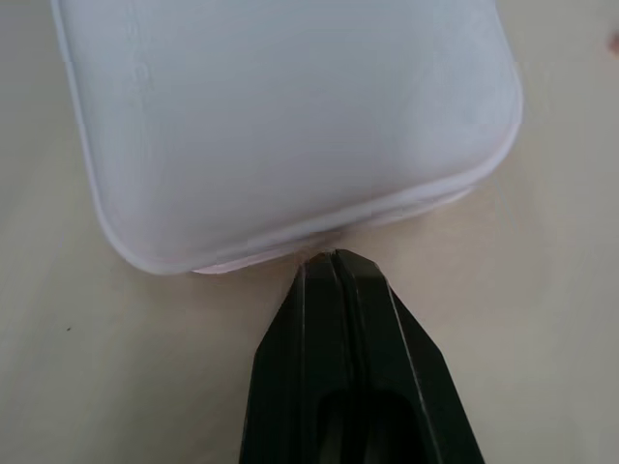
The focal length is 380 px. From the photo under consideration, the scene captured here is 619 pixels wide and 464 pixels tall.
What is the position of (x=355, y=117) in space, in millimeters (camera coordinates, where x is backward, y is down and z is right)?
(-77, -23, 10)

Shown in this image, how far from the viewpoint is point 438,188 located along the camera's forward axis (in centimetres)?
7.5

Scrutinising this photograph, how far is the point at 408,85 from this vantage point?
0.078m

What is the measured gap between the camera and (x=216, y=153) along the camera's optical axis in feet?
0.252

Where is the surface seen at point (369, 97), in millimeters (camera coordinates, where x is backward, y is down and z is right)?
(-79, -28, 14)

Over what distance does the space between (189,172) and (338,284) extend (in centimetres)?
3.7

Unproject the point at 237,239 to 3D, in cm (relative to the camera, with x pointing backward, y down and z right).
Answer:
(-7.2, 0.1, -1.3)

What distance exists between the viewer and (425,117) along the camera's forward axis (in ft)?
0.251

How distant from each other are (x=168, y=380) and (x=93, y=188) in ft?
0.158

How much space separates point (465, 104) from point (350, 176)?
3.0cm

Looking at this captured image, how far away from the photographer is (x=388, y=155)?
0.075 meters

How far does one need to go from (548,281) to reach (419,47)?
2.75 inches

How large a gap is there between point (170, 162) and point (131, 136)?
0.011 meters

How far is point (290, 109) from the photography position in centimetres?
7.7

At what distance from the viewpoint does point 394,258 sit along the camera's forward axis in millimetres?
99

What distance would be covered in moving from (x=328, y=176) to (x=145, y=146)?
38 millimetres

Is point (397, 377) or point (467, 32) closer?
point (397, 377)

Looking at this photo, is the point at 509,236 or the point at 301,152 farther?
the point at 509,236

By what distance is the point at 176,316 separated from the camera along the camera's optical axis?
96mm

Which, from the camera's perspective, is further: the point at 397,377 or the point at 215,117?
the point at 215,117

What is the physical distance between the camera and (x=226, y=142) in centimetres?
7.8
